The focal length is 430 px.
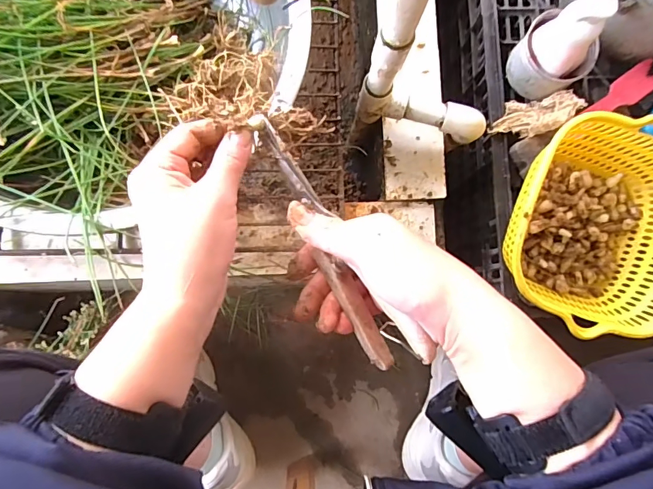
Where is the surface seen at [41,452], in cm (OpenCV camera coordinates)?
(-13.7, 10.0, 20.5)

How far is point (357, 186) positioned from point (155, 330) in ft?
1.428

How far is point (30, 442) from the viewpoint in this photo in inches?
8.22

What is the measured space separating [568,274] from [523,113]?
0.194 meters

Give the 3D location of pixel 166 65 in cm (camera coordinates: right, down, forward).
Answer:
(-16.4, -18.3, 43.5)

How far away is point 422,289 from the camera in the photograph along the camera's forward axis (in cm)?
24.7

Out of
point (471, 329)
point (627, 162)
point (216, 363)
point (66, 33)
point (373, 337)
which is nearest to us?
point (471, 329)

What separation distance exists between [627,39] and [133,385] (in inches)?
23.67

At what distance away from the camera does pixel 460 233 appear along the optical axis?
65.6 cm

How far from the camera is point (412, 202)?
0.499 meters

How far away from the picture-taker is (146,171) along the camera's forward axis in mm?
268

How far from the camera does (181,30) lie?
494 mm

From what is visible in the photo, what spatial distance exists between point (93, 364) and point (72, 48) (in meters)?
0.308

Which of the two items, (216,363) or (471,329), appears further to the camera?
(216,363)

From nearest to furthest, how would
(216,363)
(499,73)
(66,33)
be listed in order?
(66,33) → (499,73) → (216,363)

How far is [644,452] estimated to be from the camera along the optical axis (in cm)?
20.7

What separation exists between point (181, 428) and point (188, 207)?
13.7 centimetres

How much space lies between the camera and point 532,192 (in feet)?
1.306

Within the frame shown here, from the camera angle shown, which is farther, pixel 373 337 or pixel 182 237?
pixel 373 337

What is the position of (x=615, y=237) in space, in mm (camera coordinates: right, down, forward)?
(337, -8, 499)

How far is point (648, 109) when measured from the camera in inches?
19.74

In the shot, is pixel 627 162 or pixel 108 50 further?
pixel 627 162

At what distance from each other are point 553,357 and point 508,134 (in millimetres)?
331
